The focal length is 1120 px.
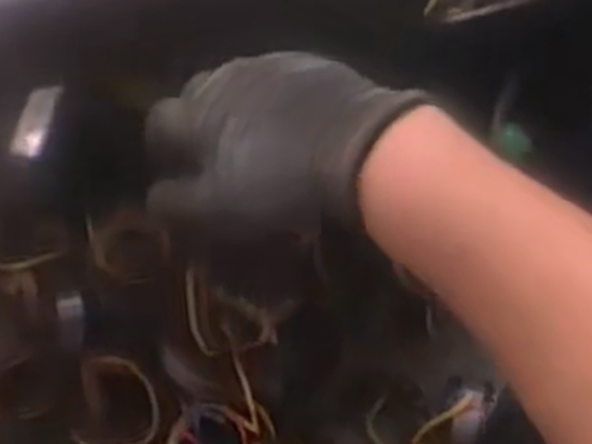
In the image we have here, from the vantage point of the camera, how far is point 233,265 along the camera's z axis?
0.947 m

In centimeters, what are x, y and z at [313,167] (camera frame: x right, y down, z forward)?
(0.8, -2.3, 48.0)

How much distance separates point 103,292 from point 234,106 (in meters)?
0.429

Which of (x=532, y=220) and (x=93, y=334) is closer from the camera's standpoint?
(x=532, y=220)

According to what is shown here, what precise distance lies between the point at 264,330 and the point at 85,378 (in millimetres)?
149

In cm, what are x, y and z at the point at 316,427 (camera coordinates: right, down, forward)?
(1.8, 17.3, 93.7)

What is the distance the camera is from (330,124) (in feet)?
1.593

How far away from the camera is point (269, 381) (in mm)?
918

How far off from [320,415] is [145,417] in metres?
0.145

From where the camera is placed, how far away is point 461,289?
46.7 cm

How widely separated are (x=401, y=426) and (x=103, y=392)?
0.795 feet

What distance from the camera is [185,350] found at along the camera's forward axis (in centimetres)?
85.2

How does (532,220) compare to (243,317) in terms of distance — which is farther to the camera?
(243,317)

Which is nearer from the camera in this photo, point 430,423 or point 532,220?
point 532,220

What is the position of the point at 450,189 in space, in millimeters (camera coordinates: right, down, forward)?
(65, -14, 467)

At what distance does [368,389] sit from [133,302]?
20.6 centimetres

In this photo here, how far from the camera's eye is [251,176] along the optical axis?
1.653ft

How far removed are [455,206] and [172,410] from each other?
0.474 metres

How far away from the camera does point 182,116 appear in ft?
1.735

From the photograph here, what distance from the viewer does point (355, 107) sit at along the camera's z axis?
489 millimetres

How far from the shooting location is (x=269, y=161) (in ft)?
1.623
